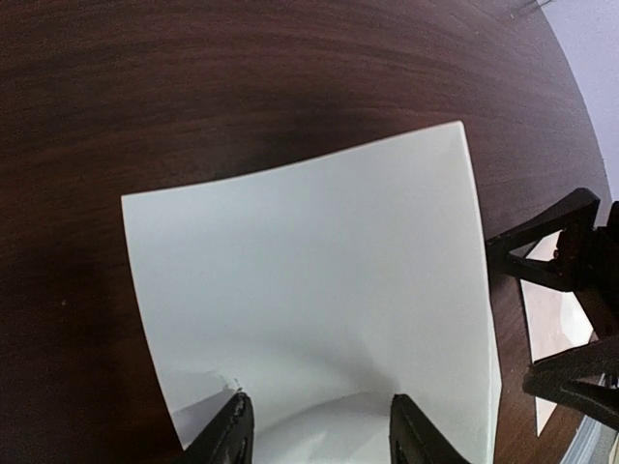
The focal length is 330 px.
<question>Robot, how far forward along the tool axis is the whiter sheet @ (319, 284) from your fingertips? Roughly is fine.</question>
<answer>4 cm.</answer>
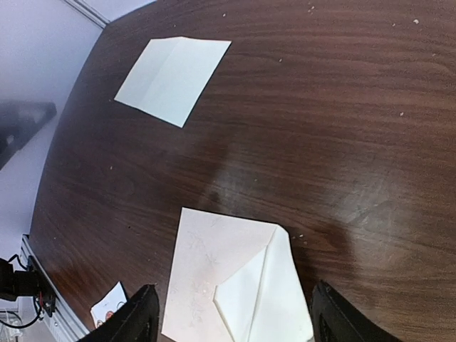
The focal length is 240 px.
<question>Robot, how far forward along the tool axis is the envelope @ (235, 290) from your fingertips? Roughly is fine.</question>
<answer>9 cm.</answer>
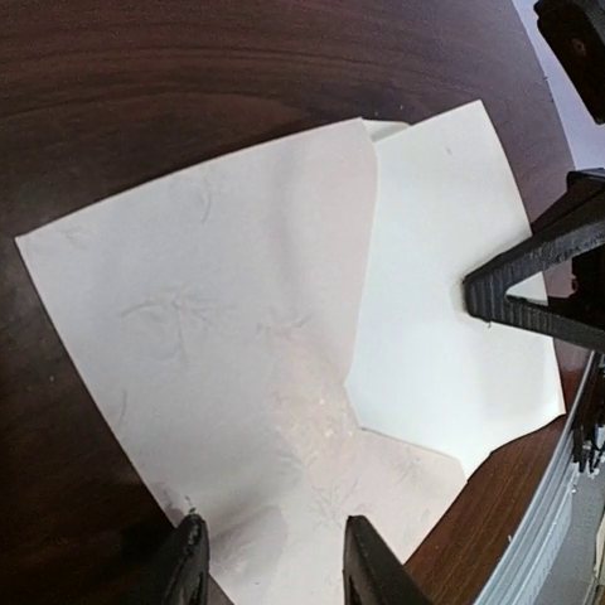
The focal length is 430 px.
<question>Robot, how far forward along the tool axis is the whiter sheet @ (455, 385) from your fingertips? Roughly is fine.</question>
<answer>7 cm.</answer>
